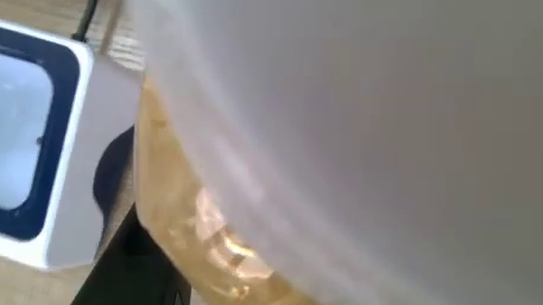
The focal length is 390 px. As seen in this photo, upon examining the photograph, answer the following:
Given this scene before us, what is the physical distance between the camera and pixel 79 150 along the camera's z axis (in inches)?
6.64

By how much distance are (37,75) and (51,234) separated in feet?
0.222

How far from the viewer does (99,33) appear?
0.732 feet

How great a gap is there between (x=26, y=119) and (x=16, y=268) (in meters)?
0.100

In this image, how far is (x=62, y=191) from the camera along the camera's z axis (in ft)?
0.539

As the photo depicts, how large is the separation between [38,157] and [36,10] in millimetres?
118

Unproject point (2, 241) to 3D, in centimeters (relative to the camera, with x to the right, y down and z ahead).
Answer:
(-11.1, 3.7, 15.7)

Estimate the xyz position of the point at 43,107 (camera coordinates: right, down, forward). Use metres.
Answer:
(-0.094, -0.019, 0.158)

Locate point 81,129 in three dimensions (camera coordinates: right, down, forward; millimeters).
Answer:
(-83, -10, 167)

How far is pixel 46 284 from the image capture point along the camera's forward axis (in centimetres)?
20.5

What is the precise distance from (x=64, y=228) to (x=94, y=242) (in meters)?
0.032

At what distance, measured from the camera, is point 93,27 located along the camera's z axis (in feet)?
0.733

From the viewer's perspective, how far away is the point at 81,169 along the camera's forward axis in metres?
0.174

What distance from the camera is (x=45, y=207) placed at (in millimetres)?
162

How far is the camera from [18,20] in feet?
0.741

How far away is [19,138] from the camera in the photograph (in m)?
0.156
